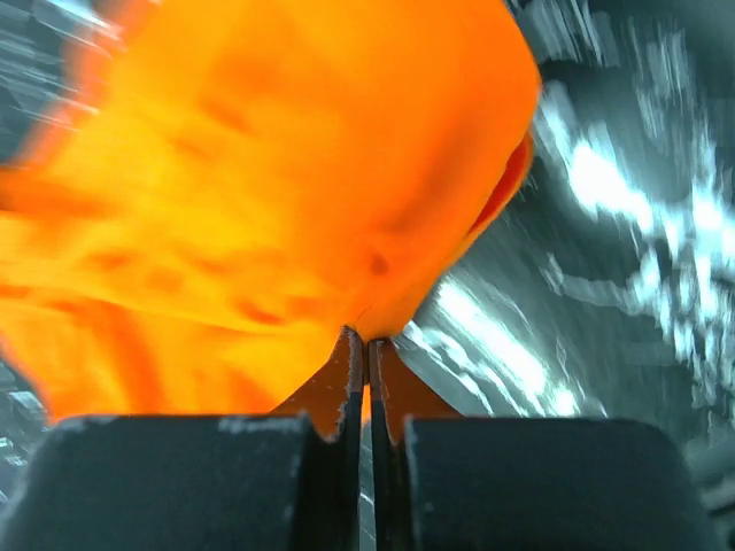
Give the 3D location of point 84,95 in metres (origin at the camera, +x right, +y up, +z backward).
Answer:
(-0.185, 0.119, -0.286)

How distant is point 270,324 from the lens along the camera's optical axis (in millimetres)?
271

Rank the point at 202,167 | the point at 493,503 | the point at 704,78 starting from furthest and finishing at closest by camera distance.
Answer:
the point at 202,167 → the point at 704,78 → the point at 493,503

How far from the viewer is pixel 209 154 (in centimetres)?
25.5

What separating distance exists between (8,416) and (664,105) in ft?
2.094

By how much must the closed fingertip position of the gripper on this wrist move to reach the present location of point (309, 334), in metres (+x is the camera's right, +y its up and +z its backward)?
(-0.035, -0.012, -0.115)

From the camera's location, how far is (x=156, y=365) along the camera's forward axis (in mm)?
324

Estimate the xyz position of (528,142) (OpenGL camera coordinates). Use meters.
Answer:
(0.076, 0.067, -0.218)

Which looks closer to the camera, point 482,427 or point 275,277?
point 482,427

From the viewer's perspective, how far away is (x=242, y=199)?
0.838 feet

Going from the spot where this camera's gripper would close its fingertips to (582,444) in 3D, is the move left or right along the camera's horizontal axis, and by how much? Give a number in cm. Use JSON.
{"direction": "right", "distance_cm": 1.7}

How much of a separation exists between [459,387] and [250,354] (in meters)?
0.135

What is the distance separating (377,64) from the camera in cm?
20.5

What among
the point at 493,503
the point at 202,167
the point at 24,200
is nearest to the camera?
the point at 493,503

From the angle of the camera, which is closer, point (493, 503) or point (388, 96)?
point (493, 503)

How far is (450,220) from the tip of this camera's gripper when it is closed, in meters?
0.081

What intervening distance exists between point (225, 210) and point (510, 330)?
178mm

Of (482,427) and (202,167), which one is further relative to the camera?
(202,167)

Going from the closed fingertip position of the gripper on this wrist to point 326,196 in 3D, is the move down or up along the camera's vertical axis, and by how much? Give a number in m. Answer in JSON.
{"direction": "up", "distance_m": 0.063}

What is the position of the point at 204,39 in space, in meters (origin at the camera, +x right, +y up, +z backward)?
(-0.088, 0.126, -0.233)

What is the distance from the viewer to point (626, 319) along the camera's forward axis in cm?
23.3

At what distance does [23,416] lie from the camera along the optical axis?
1.549 feet

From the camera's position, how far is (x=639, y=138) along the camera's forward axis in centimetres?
20.6

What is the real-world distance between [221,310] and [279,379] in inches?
2.27

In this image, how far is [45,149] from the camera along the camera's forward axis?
307mm

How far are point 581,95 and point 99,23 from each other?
298 mm

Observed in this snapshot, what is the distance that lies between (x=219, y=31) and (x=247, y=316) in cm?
15.7
